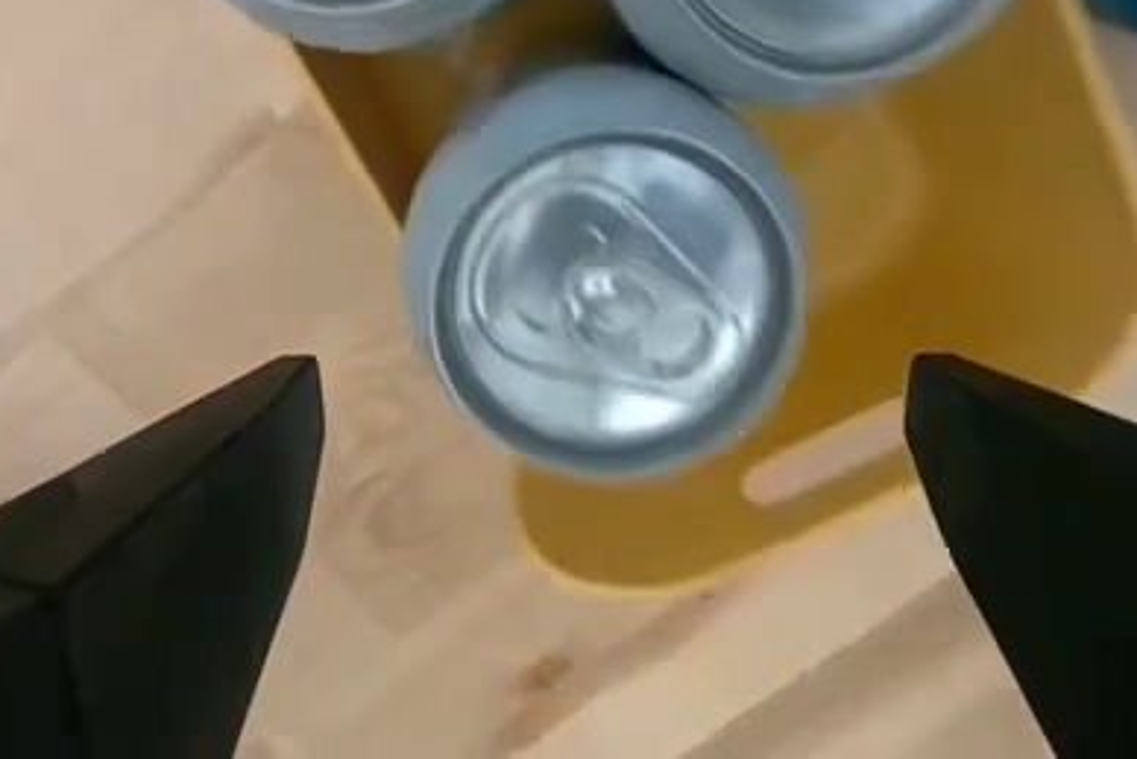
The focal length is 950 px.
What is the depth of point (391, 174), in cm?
21.9
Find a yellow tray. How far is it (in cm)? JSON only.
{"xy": [968, 174], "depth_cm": 23.2}
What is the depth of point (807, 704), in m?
0.31
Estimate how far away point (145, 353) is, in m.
0.27
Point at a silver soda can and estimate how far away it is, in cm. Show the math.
Pixel: (602, 230)
Edge pixels: (605, 65), (605, 476)
Apparent size = 476 - 65 = 411 px
Physical size ~ 6.2 cm
Depth = focal length * physical size / apparent size = 950 * 6.2 / 411 = 14.3 cm
